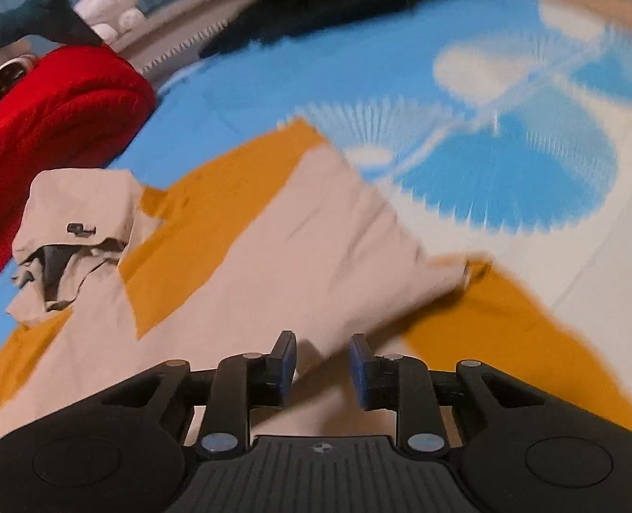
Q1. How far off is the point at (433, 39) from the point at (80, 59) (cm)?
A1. 65.8 cm.

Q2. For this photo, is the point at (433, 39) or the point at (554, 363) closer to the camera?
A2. The point at (554, 363).

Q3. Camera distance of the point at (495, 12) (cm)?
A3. 48.5 cm.

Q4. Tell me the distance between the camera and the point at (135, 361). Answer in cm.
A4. 25.4 cm.

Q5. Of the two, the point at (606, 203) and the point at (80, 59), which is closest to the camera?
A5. The point at (606, 203).

